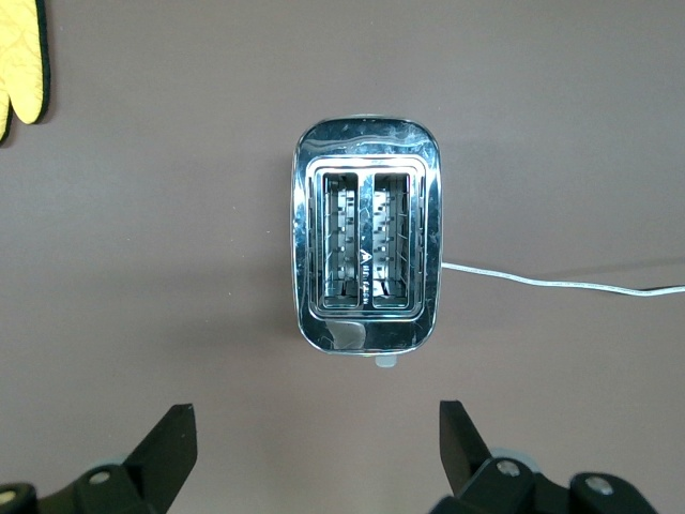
**Question:** Wrist camera view: which way, up or down, to aim the gripper at the toaster seen at 364,252?
**Answer:** up

**Question:** Would a move to the left bring the gripper in line with the toaster seen at 364,252?
**Answer:** nope

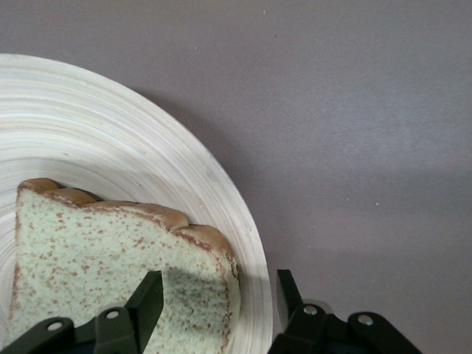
**Question:** Wrist camera view: which way, up or down, to aim the gripper at the bread seen at 96,251?
**Answer:** up

**Question:** Would a move to the left bring the gripper in line with the bread seen at 96,251?
**Answer:** yep

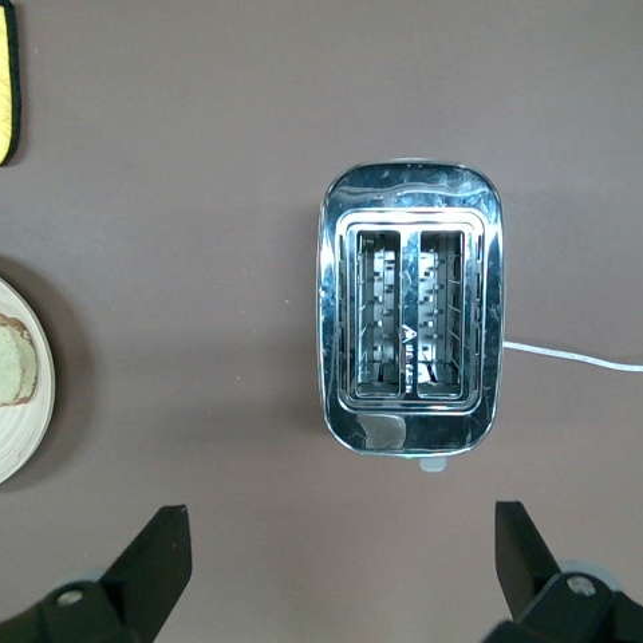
**Question:** Wrist camera view: which way, up or down, to aim the gripper at the toaster?
**Answer:** up

**Question:** Would a move to the left bring the gripper in line with the toaster?
**Answer:** nope

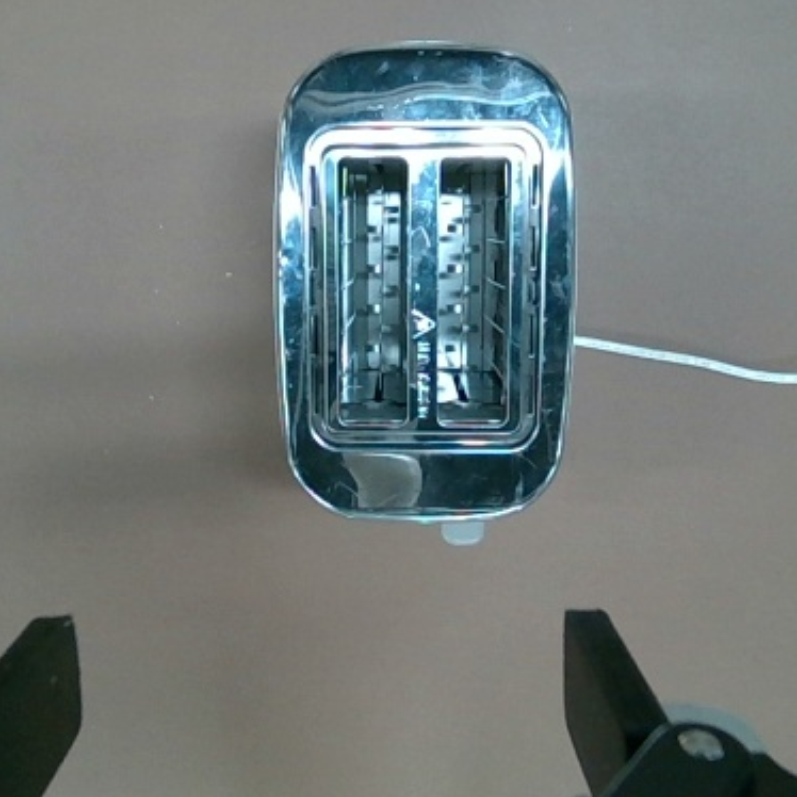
**Question:** Wrist camera view: which way, up or down, to aim the gripper at the toaster?
**Answer:** up

**Question:** Would a move to the left bring the gripper in line with the toaster?
**Answer:** nope

